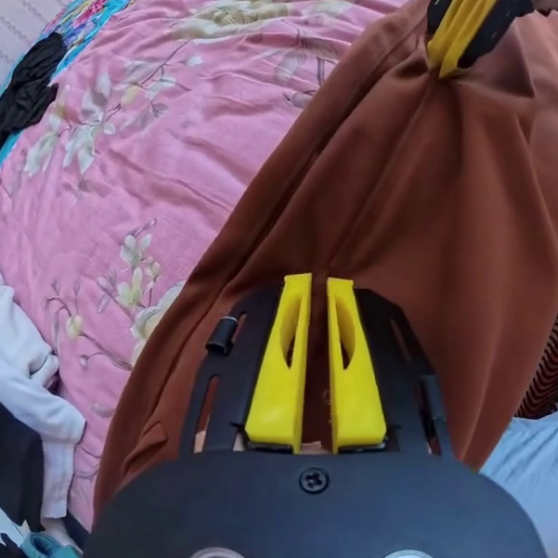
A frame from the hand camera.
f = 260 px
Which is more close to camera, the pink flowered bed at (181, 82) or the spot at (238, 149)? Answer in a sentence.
In this photo, of the pink flowered bed at (181, 82) and the spot at (238, 149), the one closer to the camera is the spot at (238, 149).
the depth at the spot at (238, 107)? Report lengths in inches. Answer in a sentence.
From the lens, the spot at (238, 107) is about 9.4 in away.
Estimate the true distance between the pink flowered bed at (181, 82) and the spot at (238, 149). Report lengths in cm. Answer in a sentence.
The distance separating the pink flowered bed at (181, 82) and the spot at (238, 149) is roughly 15.7 cm.
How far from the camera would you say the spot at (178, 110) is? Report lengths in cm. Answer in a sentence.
Relative to the camera, the spot at (178, 110) sits at a depth of 25.9 cm.
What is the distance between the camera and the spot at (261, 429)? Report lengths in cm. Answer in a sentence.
In camera coordinates, the spot at (261, 429) has a depth of 6.3 cm.
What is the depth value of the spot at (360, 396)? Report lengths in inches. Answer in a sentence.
The spot at (360, 396) lies at roughly 2.7 in from the camera.
